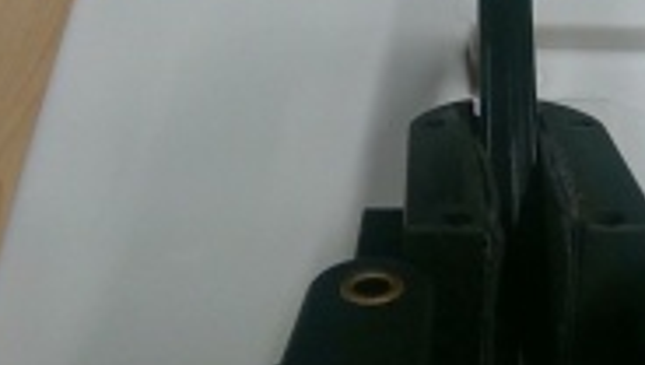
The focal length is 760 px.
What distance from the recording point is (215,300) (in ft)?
0.367

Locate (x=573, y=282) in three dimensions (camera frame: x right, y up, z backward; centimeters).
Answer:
(2.5, -1.0, -7.5)

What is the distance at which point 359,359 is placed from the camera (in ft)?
0.212

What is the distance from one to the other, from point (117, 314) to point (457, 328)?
0.054 m

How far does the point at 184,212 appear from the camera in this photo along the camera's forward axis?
121 millimetres

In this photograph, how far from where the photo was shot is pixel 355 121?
0.422 feet

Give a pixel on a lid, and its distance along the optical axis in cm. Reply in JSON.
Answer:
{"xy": [208, 40], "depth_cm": 14.0}

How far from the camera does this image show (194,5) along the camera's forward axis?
0.476 feet

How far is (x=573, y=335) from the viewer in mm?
76

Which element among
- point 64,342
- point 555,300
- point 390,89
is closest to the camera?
point 555,300

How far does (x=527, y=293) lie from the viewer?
88mm

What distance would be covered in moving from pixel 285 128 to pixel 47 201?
38 mm

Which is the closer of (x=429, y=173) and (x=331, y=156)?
(x=429, y=173)

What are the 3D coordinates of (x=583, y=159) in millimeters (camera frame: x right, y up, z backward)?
(31, 3, -88)

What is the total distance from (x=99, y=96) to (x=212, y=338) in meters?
0.049

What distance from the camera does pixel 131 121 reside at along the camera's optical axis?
0.131 m
